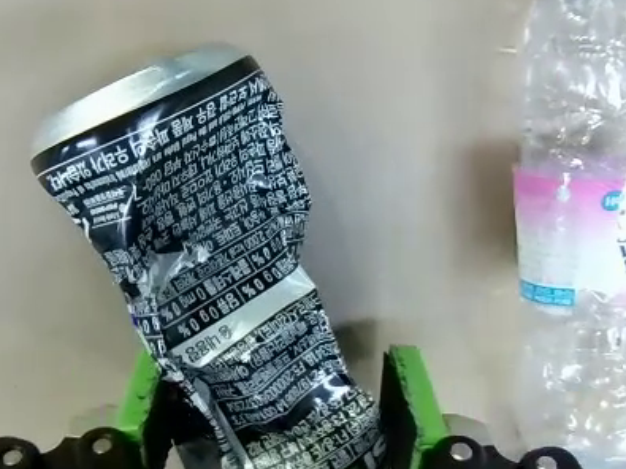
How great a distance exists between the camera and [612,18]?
0.124 m

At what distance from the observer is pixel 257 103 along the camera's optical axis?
0.375 feet

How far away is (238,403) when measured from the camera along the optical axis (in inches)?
4.70

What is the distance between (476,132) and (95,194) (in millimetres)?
107

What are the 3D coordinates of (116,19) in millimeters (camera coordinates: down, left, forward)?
(-55, 49, 133)

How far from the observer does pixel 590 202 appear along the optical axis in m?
0.123

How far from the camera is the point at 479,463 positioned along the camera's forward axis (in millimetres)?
100

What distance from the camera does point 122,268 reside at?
0.107 metres

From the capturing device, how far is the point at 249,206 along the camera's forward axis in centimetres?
11.7

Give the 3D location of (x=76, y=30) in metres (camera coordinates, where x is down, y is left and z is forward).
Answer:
(-0.052, 0.059, 0.131)

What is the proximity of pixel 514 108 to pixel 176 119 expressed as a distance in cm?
10.3

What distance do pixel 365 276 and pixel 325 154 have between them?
36 mm

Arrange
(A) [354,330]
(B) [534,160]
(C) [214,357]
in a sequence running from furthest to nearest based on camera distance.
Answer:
(A) [354,330], (B) [534,160], (C) [214,357]

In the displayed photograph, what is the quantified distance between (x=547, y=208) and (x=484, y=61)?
0.051 meters

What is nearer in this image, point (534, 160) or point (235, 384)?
point (235, 384)

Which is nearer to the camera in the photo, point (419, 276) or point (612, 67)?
point (612, 67)

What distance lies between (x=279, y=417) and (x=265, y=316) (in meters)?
0.023

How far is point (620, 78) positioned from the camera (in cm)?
12.4

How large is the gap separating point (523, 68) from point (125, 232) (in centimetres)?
12.2

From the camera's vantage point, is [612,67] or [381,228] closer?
[612,67]

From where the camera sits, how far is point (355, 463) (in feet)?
0.417

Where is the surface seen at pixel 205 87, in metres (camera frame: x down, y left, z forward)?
(-0.028, 0.020, 0.107)

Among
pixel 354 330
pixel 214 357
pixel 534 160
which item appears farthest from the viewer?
pixel 354 330
